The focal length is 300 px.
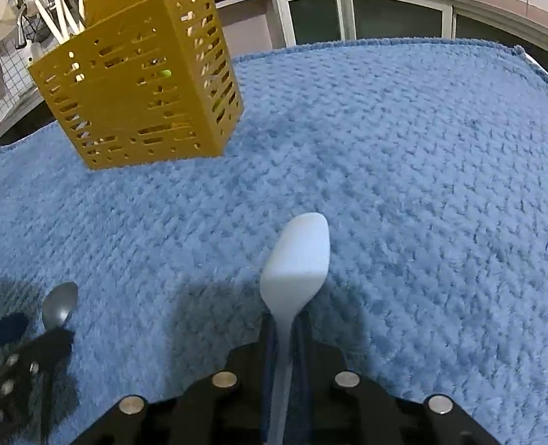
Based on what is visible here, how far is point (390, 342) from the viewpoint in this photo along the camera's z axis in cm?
11.8

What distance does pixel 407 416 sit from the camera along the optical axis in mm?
62

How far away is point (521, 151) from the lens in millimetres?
173

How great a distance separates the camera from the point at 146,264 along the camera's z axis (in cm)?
17.2

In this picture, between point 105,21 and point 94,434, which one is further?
point 105,21

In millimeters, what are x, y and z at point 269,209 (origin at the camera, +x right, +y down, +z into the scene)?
(-2, -8, 180)

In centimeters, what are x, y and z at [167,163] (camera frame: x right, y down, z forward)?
(-8.6, -4.8, 23.3)

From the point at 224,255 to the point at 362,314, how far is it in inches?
3.13

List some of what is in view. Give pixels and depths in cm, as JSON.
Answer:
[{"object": "white spoon", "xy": [296, 257], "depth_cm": 13.0}]

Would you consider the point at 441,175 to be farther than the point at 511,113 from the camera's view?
No

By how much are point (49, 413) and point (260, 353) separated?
0.154 metres

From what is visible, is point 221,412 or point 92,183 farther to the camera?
point 92,183

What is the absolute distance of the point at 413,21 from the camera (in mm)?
821

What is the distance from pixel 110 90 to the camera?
0.187m

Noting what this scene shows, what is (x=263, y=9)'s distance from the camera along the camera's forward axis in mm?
989

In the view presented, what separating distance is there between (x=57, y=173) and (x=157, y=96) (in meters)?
0.196

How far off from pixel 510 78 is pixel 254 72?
0.308 metres

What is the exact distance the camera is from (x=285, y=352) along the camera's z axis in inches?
4.49
